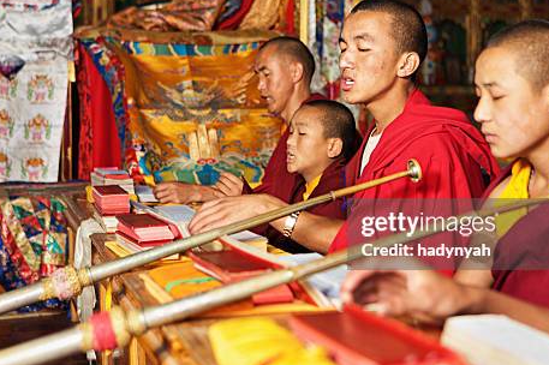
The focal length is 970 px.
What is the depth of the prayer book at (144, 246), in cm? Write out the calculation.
Edge pixels: (118, 245), (178, 254)
Actual span ≈ 16.1 cm
Span in pixels = √((178 - 118)² + (254 - 245)²) = 61 px
Distance from the camera = focal length × actual span / span in pixels = 970 × 16.1 / 61 = 256.0 cm
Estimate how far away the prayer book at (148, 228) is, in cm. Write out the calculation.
Edge pixels: (116, 231), (178, 231)
Actual span ≈ 16.6 cm
Span in pixels = 178 - 116 = 62 px
Distance from the camera = focal length × actual span / span in pixels = 970 × 16.6 / 62 = 259.7 cm
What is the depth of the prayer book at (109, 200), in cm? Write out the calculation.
Edge pixels: (93, 201), (130, 201)
Actual span ≈ 12.0 cm
Span in pixels = 130 - 93 = 37 px
Distance from the camera = focal length × actual span / span in pixels = 970 × 12.0 / 37 = 314.6 cm
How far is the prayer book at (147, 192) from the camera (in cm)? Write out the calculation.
Edge pixels: (135, 186), (158, 201)
Actual span ≈ 10.1 cm
Span in pixels = √((158 - 135)² + (201 - 186)²) = 27 px
Distance from the camera = focal length × actual span / span in pixels = 970 × 10.1 / 27 = 362.9 cm
